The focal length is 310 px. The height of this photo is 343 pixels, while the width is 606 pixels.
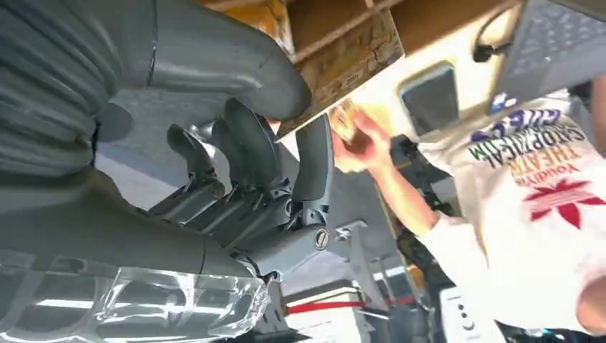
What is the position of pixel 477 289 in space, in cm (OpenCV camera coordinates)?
(39.0, 26.0, 68.8)

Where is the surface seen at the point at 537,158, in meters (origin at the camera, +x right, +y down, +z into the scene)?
(0.555, -0.038, 0.725)

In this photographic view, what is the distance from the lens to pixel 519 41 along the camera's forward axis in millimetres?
373

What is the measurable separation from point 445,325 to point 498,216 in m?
1.16

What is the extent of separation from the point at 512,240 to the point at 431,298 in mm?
1185

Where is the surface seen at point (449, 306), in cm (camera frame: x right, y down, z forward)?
(75.6, 68.7, 159.6)

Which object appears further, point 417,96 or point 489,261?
point 489,261

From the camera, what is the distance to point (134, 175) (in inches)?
71.15

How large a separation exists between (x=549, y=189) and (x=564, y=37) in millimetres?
431

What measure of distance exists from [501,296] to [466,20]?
68.6cm

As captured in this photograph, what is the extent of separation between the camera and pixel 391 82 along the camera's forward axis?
41.3 centimetres

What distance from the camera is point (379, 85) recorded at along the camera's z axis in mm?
418

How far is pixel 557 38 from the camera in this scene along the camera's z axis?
1.270 feet

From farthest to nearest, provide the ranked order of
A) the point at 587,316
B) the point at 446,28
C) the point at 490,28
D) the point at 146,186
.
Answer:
the point at 146,186, the point at 587,316, the point at 490,28, the point at 446,28

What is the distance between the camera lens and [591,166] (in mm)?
674

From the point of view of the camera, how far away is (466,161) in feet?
2.60

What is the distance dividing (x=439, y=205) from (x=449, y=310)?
60.4 cm

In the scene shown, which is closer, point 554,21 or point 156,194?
point 554,21

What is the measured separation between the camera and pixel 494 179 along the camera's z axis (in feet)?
2.42

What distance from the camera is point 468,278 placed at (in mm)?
691

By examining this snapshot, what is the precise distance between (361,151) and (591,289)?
1.806 feet

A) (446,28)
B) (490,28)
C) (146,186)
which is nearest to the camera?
(446,28)

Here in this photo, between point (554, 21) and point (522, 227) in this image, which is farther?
point (522, 227)
